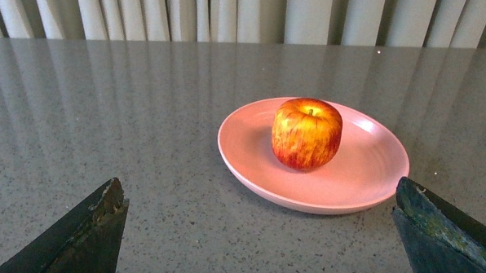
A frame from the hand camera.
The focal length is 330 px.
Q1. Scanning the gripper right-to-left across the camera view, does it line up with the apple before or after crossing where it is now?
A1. before

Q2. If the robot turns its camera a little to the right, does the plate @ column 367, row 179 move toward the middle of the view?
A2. yes

